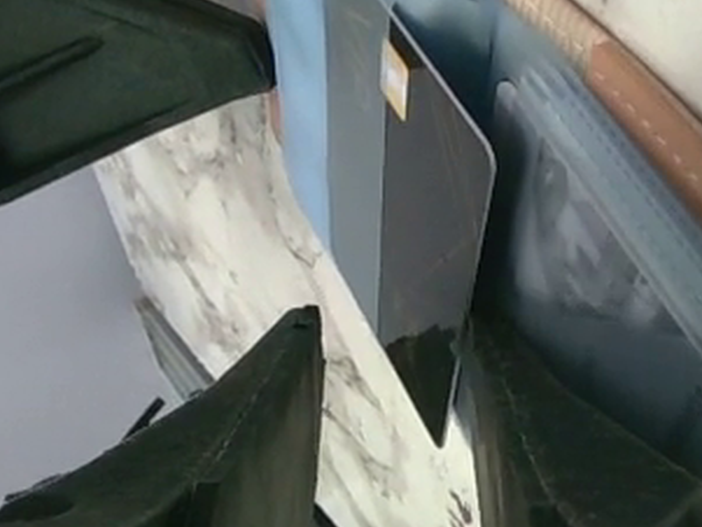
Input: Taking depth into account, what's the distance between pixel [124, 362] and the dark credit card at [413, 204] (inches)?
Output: Best guess: 29.7 in.
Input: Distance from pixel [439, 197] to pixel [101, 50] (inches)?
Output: Around 4.1 in, point to point.
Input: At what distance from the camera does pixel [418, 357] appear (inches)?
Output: About 6.8 in.
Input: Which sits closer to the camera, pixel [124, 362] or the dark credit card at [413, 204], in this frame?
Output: The dark credit card at [413, 204] is closer.
